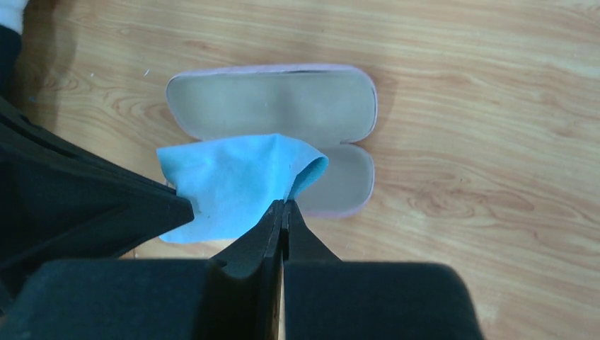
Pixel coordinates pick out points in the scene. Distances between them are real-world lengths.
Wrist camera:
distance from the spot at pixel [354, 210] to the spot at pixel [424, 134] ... 7.7 centimetres
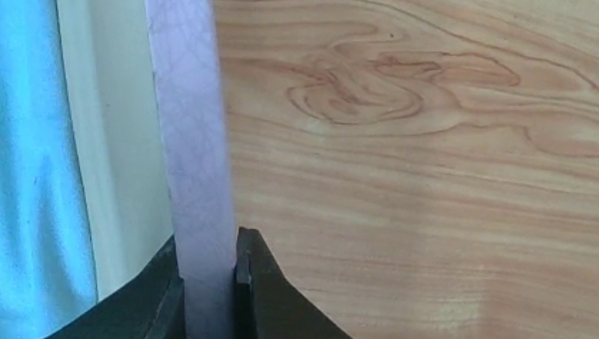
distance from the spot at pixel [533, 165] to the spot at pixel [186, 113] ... 15.5 centimetres
